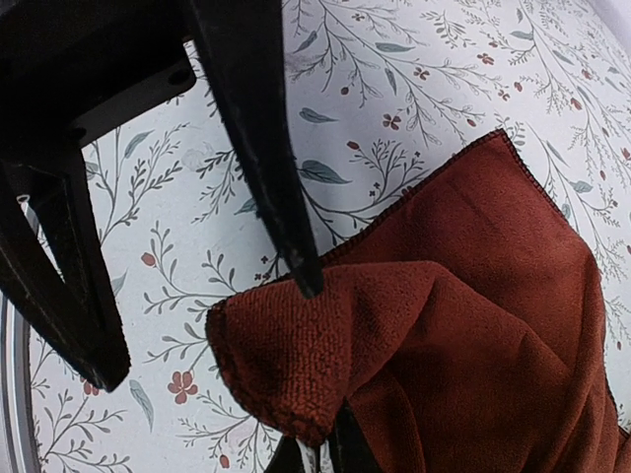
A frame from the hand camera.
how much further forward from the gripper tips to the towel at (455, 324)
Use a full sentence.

Ignoring sideways offset, the towel at (455, 324) is ahead of the fingertips along the tool axis by 5.7 centimetres.

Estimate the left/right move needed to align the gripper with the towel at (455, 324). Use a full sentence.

The lateral move that lines the hand up with the towel at (455, 324) is 6.7 centimetres right.

